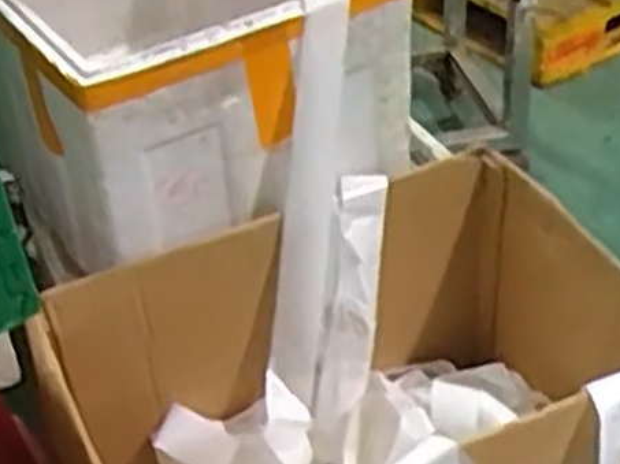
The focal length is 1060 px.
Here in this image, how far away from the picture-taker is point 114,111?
1.11 m

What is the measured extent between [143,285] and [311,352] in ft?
0.73

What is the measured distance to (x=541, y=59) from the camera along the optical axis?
221.2 cm

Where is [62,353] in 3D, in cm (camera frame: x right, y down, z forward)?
(-28.5, 14.0, 121.6)

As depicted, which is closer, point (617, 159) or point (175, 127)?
point (175, 127)

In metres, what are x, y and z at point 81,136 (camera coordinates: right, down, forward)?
(-0.252, -0.106, 1.158)

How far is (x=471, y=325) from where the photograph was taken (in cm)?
139.5

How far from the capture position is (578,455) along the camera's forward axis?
1.02m

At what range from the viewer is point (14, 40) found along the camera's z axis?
1308mm

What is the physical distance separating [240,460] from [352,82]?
0.47 meters

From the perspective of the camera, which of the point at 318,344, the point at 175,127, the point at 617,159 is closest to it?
the point at 175,127

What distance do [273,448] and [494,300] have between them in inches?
13.84

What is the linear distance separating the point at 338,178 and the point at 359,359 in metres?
0.22

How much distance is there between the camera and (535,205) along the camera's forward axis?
128.7 cm

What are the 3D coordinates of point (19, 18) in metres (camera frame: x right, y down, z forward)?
(-0.354, -0.261, 1.273)

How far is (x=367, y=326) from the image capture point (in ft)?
4.19

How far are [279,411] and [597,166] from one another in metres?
1.02

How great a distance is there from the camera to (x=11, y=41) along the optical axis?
1.32 metres

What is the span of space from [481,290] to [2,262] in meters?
0.68

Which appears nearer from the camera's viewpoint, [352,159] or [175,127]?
[175,127]

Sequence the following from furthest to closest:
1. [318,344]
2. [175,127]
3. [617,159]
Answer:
[617,159], [318,344], [175,127]

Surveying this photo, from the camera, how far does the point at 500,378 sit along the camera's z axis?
4.537 ft
